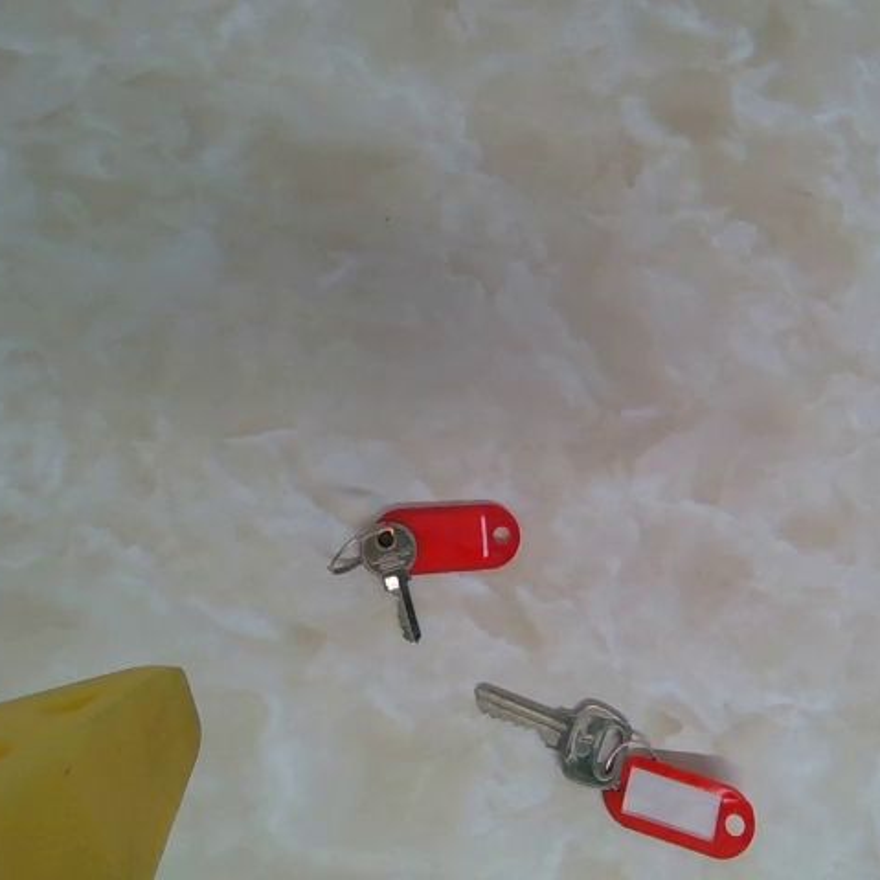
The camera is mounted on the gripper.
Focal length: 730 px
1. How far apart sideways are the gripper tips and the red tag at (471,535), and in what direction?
Should be 1.1 inches to the left.
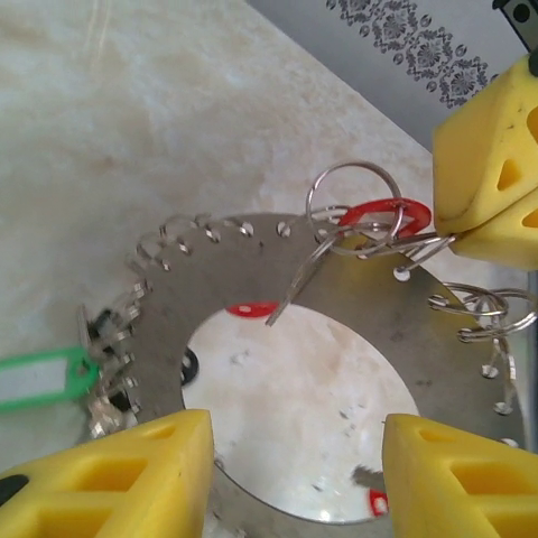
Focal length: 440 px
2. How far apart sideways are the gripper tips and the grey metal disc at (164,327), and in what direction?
Should be 1.8 inches to the left.
